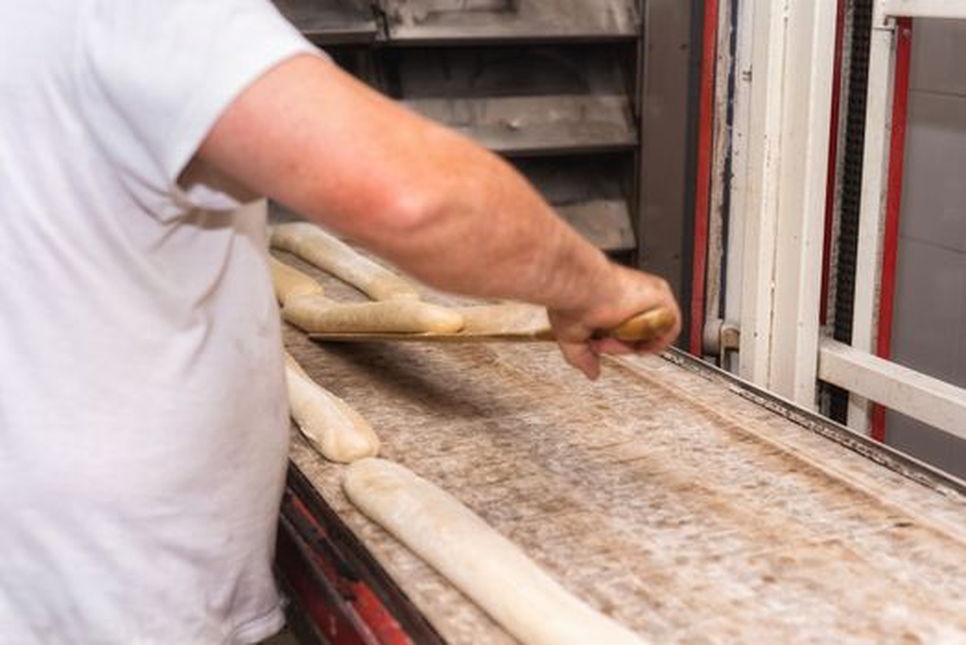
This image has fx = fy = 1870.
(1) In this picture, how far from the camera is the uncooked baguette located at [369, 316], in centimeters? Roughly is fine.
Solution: The depth is 261 centimeters.
